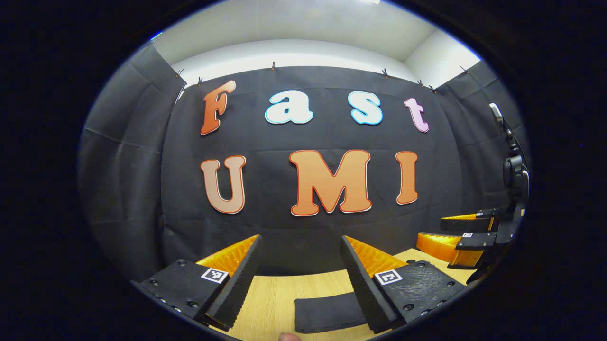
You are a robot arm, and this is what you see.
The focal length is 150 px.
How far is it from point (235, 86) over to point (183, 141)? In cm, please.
35.0
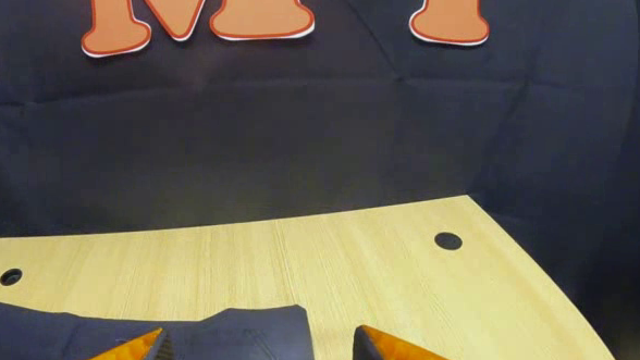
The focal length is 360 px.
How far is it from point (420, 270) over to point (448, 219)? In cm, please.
19.1
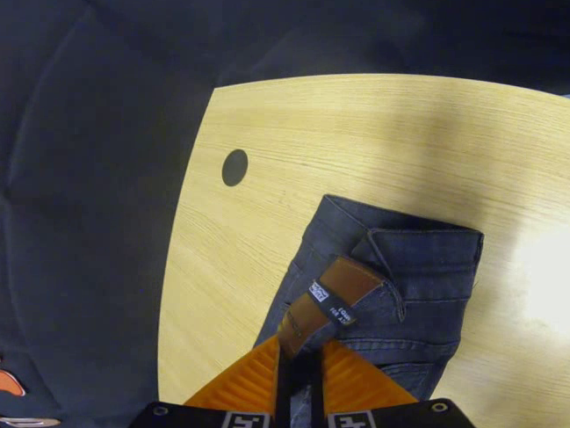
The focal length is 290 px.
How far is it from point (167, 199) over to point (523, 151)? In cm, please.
49.4
